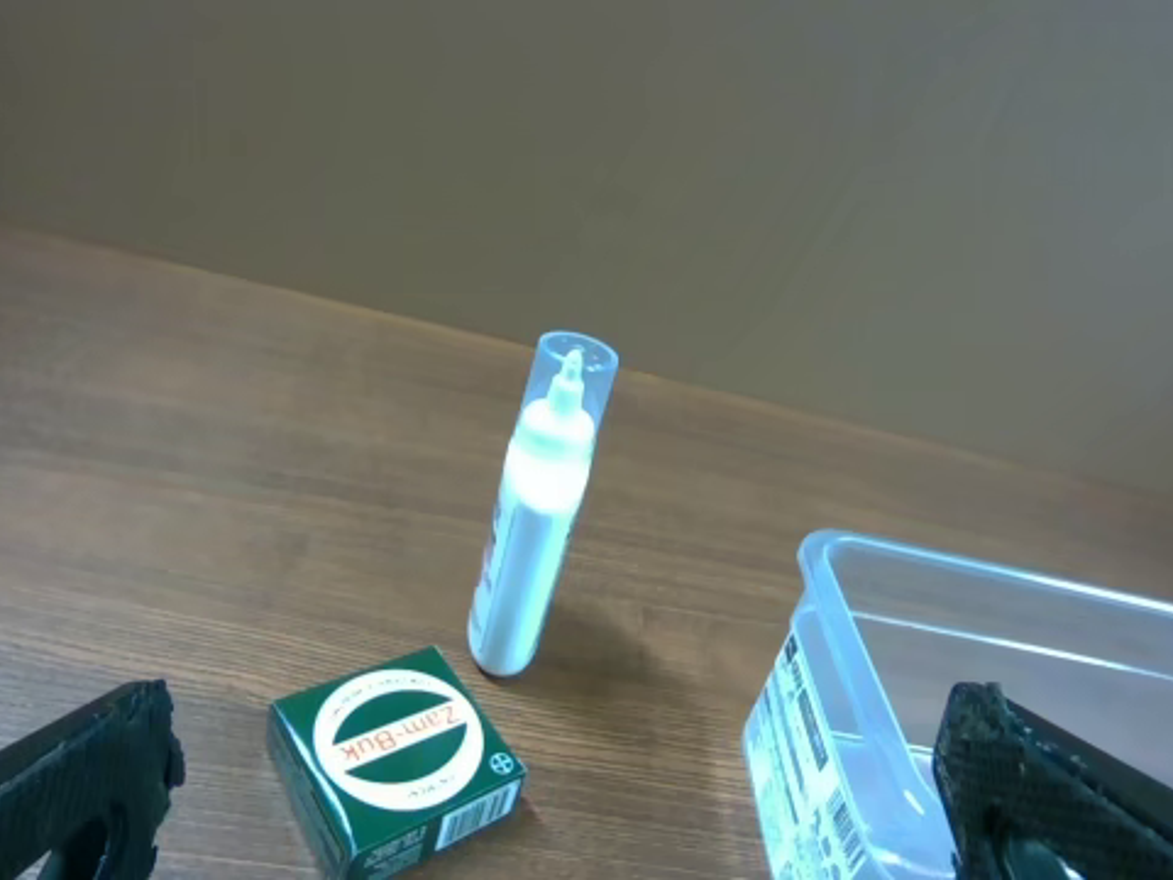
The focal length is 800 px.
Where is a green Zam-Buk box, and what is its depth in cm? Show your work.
Location: (399, 768)
Opposite edges: (294, 804), (488, 723)
Apparent span = sqrt((488 - 294)^2 + (804 - 723)^2) = 210 px
Actual span ≈ 6.7 cm
Depth = focal length * actual span / apparent span = 800 * 6.7 / 210 = 25.5 cm
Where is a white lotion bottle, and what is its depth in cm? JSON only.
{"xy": [551, 448], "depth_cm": 28.7}
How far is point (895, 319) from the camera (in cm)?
60.5
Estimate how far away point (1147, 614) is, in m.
0.295
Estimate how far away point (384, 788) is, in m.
0.247
